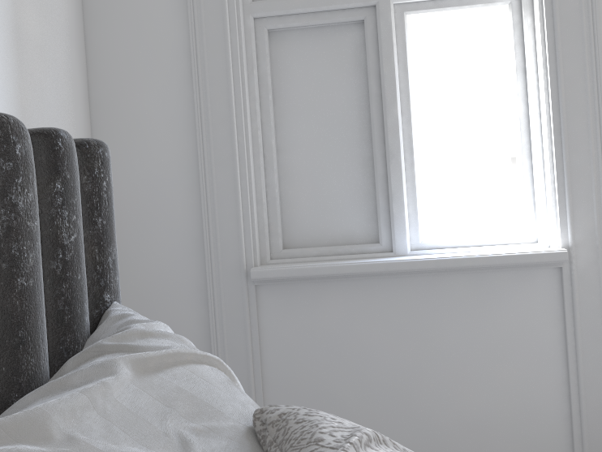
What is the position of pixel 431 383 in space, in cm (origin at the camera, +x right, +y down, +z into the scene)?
(46, 56, 259)

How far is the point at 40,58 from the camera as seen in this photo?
2.25 m

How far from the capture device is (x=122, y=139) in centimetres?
265

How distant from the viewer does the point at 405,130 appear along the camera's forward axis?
2.67 meters

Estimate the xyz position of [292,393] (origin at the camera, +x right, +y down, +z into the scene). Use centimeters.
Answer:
(-3, 61, 263)

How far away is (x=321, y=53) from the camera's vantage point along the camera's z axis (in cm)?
274

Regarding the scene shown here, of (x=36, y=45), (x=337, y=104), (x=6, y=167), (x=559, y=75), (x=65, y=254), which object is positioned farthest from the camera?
(x=337, y=104)

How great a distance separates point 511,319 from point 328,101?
1.04m

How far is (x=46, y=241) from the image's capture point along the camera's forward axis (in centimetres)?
106

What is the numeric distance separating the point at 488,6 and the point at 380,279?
1070 mm

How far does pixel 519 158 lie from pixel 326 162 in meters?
0.70

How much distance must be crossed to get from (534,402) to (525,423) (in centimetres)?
8

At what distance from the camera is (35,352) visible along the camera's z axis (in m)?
0.96

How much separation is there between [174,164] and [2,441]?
194 cm

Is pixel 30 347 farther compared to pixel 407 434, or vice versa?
pixel 407 434

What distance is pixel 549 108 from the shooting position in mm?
2541

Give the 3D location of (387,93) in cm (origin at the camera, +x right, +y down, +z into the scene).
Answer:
(32, -48, 265)

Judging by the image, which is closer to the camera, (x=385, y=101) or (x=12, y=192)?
(x=12, y=192)

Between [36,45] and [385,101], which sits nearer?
[36,45]

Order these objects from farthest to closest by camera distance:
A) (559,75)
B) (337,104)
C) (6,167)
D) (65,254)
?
(337,104) → (559,75) → (65,254) → (6,167)

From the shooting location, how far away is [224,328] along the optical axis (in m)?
2.61

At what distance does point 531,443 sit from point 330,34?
1653mm

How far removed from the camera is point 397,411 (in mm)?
2600
